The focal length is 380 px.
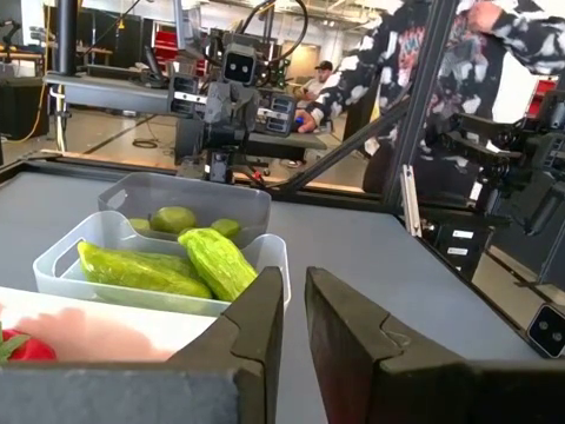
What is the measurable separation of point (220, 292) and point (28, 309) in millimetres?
146

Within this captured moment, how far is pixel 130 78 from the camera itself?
115.2 centimetres

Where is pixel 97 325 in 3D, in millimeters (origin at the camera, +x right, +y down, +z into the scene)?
(-119, 73, 236)

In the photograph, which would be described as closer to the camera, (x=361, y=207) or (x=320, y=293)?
(x=320, y=293)

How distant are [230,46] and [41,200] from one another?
0.373 metres

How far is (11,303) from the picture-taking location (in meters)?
0.231

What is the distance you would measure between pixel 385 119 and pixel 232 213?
397 millimetres

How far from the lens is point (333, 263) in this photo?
0.539 meters

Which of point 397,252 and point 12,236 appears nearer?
point 12,236

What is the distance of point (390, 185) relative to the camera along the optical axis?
80.3 cm

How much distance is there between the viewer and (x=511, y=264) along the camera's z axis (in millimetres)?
3183

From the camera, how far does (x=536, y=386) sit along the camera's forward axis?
0.036 meters

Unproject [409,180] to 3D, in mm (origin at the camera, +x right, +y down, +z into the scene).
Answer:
(248, -61, 769)

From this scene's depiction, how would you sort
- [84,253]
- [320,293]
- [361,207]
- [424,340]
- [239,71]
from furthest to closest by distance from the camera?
[361,207] → [239,71] → [84,253] → [320,293] → [424,340]

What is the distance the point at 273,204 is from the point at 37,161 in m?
0.461

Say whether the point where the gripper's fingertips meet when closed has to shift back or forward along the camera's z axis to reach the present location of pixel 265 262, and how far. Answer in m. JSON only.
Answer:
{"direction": "forward", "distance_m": 0.266}

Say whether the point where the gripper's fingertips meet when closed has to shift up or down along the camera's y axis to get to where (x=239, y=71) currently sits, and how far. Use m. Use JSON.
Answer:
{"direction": "up", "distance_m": 0.226}

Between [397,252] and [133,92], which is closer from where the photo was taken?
[397,252]

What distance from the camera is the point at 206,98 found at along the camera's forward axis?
54.6 centimetres

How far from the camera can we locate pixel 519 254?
10.333 ft

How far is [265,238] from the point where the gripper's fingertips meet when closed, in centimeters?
26.6

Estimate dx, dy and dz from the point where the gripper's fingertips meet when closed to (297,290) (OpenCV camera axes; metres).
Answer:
(0.013, 0.071, 0.337)

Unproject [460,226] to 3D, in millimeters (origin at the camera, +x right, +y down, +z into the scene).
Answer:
(383, 32, 842)

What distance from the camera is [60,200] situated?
1.903 ft

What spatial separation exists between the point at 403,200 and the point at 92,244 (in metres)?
0.628

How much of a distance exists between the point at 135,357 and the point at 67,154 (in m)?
0.680

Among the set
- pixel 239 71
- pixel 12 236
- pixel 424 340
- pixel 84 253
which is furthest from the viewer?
pixel 239 71
